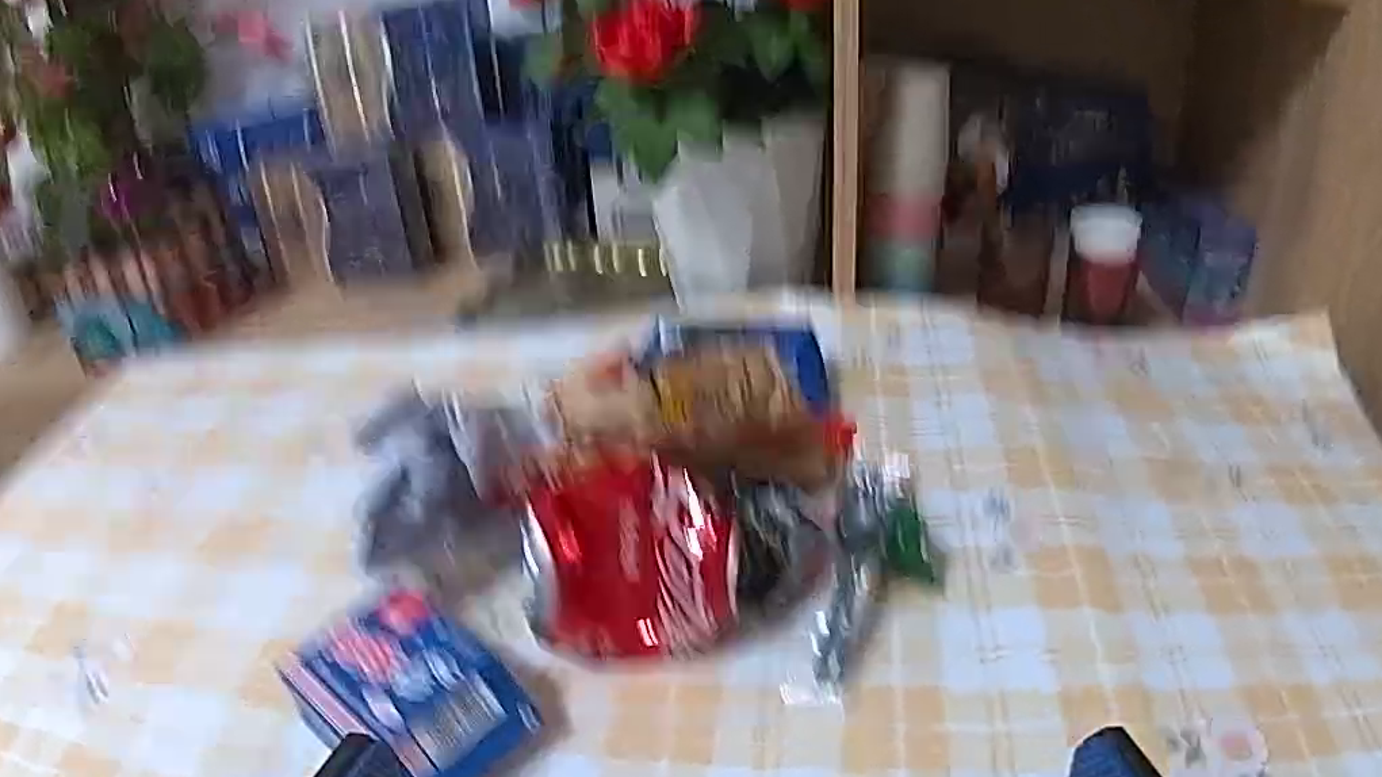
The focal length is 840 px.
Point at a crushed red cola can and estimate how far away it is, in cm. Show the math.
Location: (635, 550)
Endpoints: (529, 557), (738, 557)
Apparent size = 738 - 529 = 209 px
True size ≈ 9.3 cm
Distance from the camera = focal length · true size / apparent size = 840 · 9.3 / 209 = 37.4 cm
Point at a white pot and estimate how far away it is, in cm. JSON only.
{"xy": [739, 214], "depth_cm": 66.4}
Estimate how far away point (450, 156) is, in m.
0.83
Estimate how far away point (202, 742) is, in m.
0.36
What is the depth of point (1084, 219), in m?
0.67
